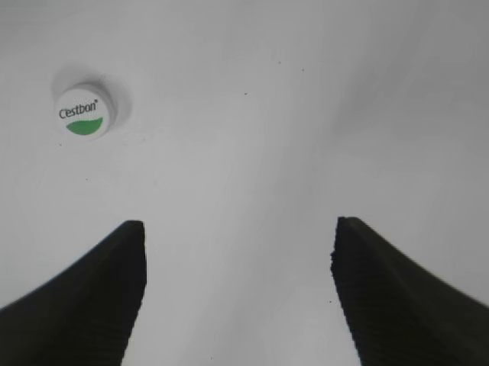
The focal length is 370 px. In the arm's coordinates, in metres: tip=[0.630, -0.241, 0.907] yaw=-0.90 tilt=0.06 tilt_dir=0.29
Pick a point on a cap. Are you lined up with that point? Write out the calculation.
Cap: pixel (84, 110)
Spot straight below the gripper: (234, 141)
Error right in the image: about -0.084 m
Error up in the image: about 0.023 m
Image right, in the arm's axes = (cos(yaw), sin(yaw)) = (cos(-0.90), sin(-0.90)) = (0.622, -0.783)
Image up, in the arm's axes = (-sin(yaw), cos(yaw)) = (0.783, 0.622)
Move = error right * image right + error up * image up = -0.084 * (0.622, -0.783) + 0.023 * (0.783, 0.622) = (-0.034, 0.080) m
New position = tip + move = (0.630, -0.241) + (-0.034, 0.080) = (0.596, -0.161) m
Length of the move = sqrt((-0.034)^2 + 0.080^2) = 0.087 m
Lined up (within 0.02 m)? 0.087 >= 0.02, so no
